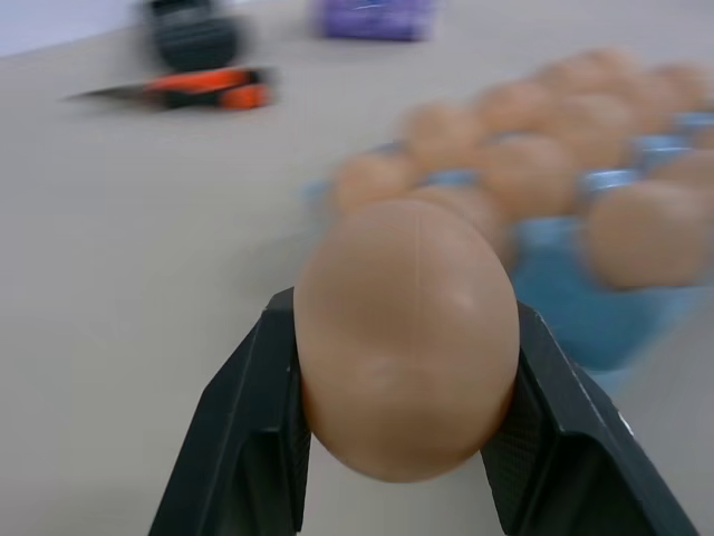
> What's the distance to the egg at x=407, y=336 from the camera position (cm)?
The camera is 6.2 cm from the egg at x=407, y=336.
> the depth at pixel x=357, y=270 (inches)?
Pixel x=357, y=270 sits about 2.5 in away.
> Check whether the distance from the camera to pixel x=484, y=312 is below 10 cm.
yes
